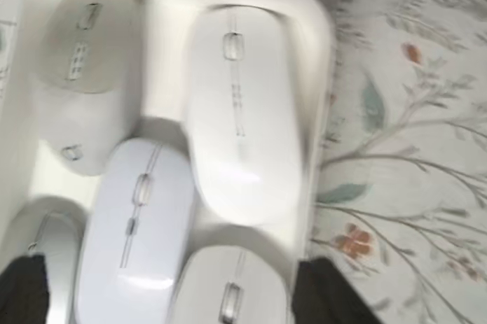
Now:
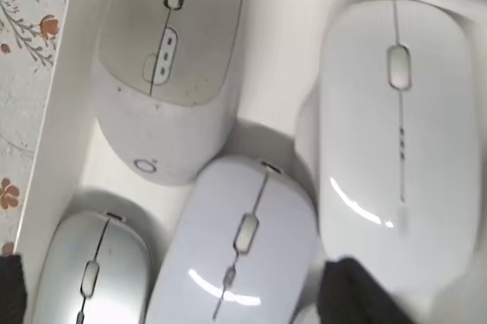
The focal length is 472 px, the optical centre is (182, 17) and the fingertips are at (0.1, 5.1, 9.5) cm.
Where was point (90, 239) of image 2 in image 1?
[32, 231]
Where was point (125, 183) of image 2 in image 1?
[62, 184]
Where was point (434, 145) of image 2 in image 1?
[260, 95]
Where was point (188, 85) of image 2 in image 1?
[95, 77]
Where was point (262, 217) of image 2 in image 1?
[154, 175]
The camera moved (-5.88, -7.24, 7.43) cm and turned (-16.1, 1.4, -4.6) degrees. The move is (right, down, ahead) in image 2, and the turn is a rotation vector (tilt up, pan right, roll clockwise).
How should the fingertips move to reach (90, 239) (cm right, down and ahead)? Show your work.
Same point in image 1: (32, 231)
Lens distortion: small
Corrected for the turn = (32, 231) rotated by (16.1, -1.4, 4.6) degrees = (21, 75)
Parallax in y = 75 - 239 = -164 px
Pixels from centre = 75 - 17 = 58 px
Depth = (focal length * move down - pixels from centre * move ahead) / parallax = (472 * (-7.24) - 58 * 7.43) / (-164) = (-3417.28 - 430.94) / (-164) = -3848.22 / (-164) = 23.5 cm
Right of the camera ~ -4.6 cm
Down from the camera ~ 10.3 cm
Offset = (right, down, depth) - fingertips = (-4.6, 10.3, 23.5) - (0.1, 5.1, 9.5) = (-4.7, 5.2, 14.0) cm
Would closing now pinch that exact spot? no
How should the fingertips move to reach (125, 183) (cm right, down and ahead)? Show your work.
Same point in image 1: (62, 184)
Lens distortion: small
Corrected for the turn = (62, 184) rotated by (16.1, -1.4, 4.6) degrees = (49, 36)
Parallax in y = 36 - 183 = -147 px
Pixels from centre = 36 - 17 = 19 px
Depth = (focal length * move down - pixels from centre * move ahead) / parallax = (472 * (-7.24) - 19 * 7.43) / (-147) = (-3417.28 - 141.17) / (-147) = -3558.45 / (-147) = 24.2 cm
Right of the camera ~ -3.0 cm
Down from the camera ~ 8.0 cm
Offset = (right, down, depth) - fingertips = (-3.0, 8.0, 24.2) - (0.1, 5.1, 9.5) = (-3.1, 2.9, 14.7) cm
Would closing now pinch that exact spot? no
